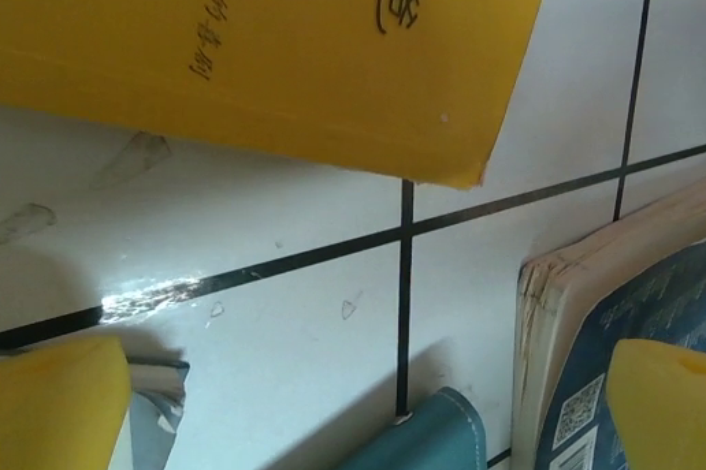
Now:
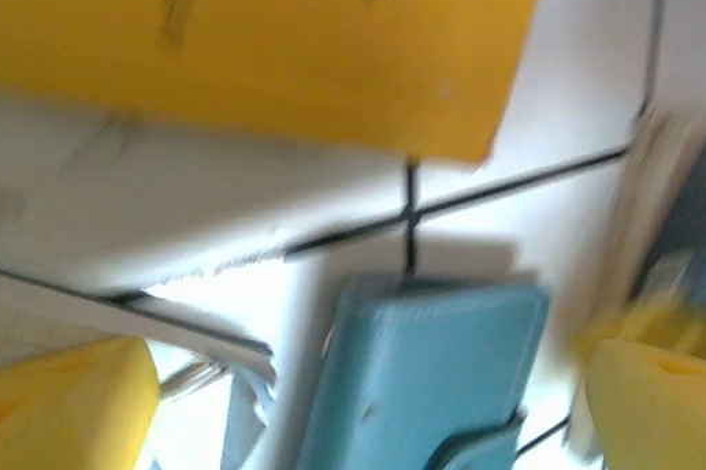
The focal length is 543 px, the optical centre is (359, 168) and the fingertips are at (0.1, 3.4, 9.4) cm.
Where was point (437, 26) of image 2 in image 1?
[437, 62]
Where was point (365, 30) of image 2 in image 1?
[374, 65]
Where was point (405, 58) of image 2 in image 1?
[408, 90]
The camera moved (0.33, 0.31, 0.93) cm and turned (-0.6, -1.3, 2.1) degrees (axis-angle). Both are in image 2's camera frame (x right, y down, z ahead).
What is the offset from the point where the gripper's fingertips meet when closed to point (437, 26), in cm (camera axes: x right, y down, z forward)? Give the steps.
Same point in image 1: (437, 62)
Lens distortion: small
Corrected for the turn = (437, 62) rotated by (0.6, 1.3, -2.1) degrees = (446, 53)
Disparity in y = 53 - 26 = 27 px
Pixels from centre = 53 - 168 = -115 px
Depth = (focal length * move down - pixels from centre * move ahead) / disparity = (543 * 0.31 - (-115) * 0.93) / 27 = (168.33 - (-106.95)) / 27 = 275.28 / 27 = 10.2 cm
Right of the camera = (x - centre x) * depth / focal length = (437 - 359) * 10.2 / 543 = 1.5 cm
Down from the camera = (y - centre y) * depth / focal length = (26 - 168) * 10.2 / 543 = -2.7 cm
Offset = (right, down, depth) - fingertips = (1.5, -2.7, 10.2) - (0.1, 3.4, 9.4) = (1.4, -6.1, 0.8) cm
Between the fingers? no
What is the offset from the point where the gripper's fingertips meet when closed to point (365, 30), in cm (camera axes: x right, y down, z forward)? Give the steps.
Same point in image 1: (374, 65)
Lens distortion: small
Corrected for the turn = (374, 65) rotated by (0.6, 1.3, -2.1) degrees = (382, 58)
Disparity in y = 58 - 30 = 28 px
Pixels from centre = 58 - 168 = -110 px
Depth = (focal length * move down - pixels from centre * move ahead) / disparity = (543 * 0.31 - (-110) * 0.93) / 28 = (168.33 - (-102.3)) / 28 = 270.63 / 28 = 9.7 cm
Right of the camera = (x - centre x) * depth / focal length = (365 - 359) * 9.7 / 543 = 0.1 cm
Down from the camera = (y - centre y) * depth / focal length = (30 - 168) * 9.7 / 543 = -2.5 cm
Offset = (right, down, depth) - fingertips = (0.1, -2.5, 9.7) - (0.1, 3.4, 9.4) = (0.0, -5.9, 0.3) cm
Between the fingers? no
